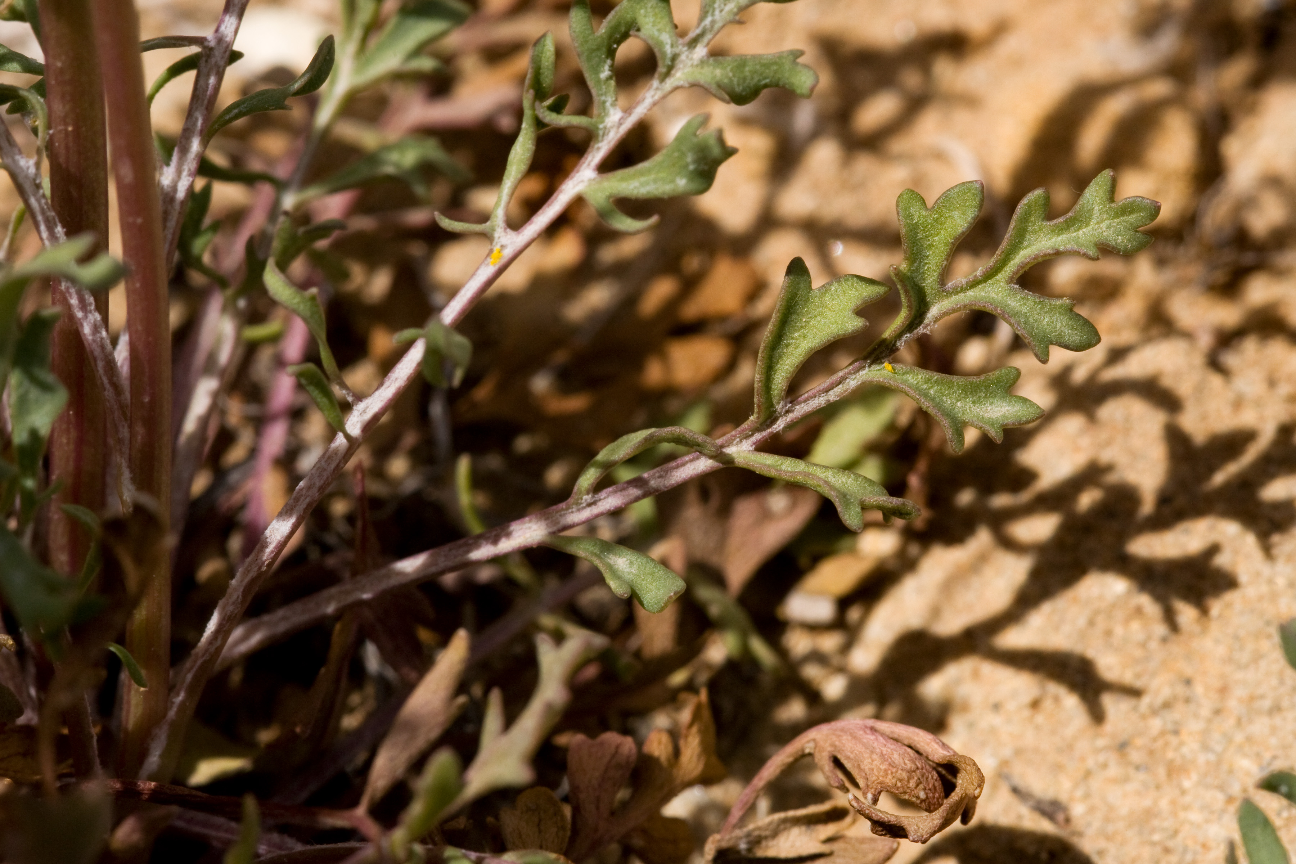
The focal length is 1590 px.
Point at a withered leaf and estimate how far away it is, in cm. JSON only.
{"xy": [419, 719], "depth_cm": 9.8}
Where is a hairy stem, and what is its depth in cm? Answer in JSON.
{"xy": [365, 422], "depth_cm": 10.3}
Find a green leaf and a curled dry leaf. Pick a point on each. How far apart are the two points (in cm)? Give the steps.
Green leaf: at (1041, 246), depth ≈ 9.9 cm
Curled dry leaf: at (877, 775), depth ≈ 10.1 cm
Difference in the image plane ≈ 3.5 cm
Depth difference = 10.1 − 9.9 = 0.2 cm
Distance = √(difference in the image plane² + depth difference²) = √(3.5² + 0.2²) = 3.5 cm
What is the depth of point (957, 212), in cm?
9.8
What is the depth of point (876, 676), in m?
0.128
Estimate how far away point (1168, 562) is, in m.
0.122
